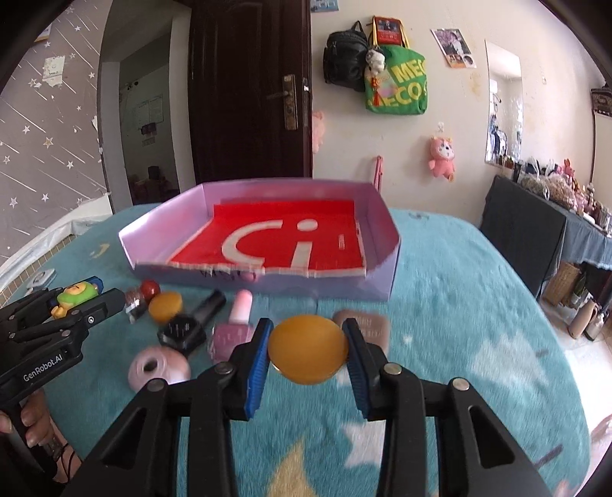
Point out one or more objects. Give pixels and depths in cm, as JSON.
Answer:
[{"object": "purple tray", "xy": [383, 285], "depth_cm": 20.3}, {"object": "amber disc", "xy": [308, 350], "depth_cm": 9.9}, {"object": "blue blanket", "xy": [478, 306], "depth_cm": 19.8}, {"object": "red liner", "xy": [268, 229], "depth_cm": 35.7}]

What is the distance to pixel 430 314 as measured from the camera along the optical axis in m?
0.20

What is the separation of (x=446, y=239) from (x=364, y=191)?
0.16 m

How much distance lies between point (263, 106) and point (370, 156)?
62.3 cm

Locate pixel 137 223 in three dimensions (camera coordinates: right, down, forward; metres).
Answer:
(-0.222, -0.055, 0.247)

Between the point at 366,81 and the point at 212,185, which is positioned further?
the point at 366,81

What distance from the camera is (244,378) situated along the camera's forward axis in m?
0.07

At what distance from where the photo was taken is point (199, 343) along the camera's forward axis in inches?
6.62

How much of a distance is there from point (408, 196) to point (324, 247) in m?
1.14

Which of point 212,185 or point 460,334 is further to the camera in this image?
point 212,185

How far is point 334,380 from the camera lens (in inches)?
5.89

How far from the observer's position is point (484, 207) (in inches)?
44.89

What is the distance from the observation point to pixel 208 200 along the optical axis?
1.334 feet

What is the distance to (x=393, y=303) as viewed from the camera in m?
0.21

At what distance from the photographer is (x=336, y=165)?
121.9 cm

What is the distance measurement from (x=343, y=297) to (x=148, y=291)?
0.662 feet

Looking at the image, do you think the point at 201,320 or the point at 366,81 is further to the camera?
the point at 366,81

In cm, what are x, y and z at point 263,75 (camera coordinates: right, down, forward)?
(-19.3, -84.8, 78.4)
